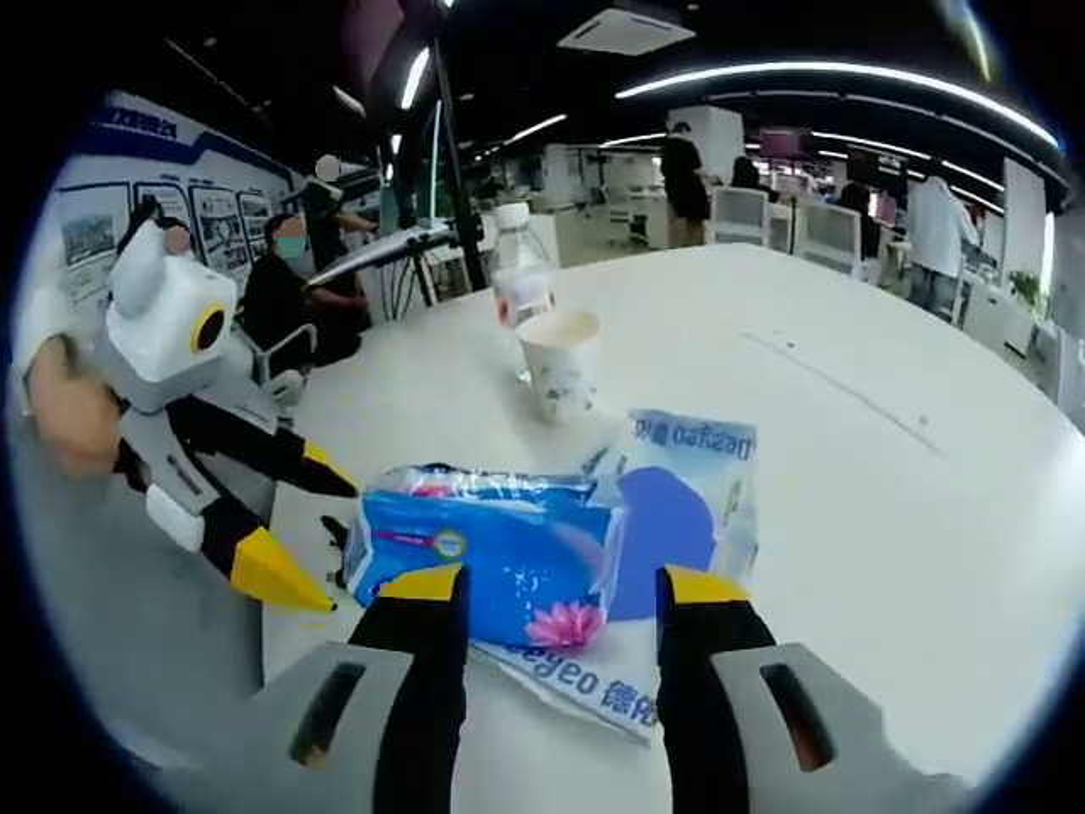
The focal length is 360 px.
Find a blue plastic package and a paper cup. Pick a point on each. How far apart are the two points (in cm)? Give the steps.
Blue plastic package: at (536, 538), depth ≈ 16.7 cm
Paper cup: at (560, 340), depth ≈ 26.0 cm
Difference in the image plane ≈ 11.6 cm
Depth difference = 26.0 − 16.7 = 9.3 cm
Distance = √(difference in the image plane² + depth difference²) = √(11.6² + 9.3²) = 14.9 cm
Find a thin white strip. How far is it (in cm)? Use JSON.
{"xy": [563, 117], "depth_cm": 390.8}
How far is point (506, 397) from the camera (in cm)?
35.3
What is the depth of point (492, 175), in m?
4.462
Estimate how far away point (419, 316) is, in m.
0.622
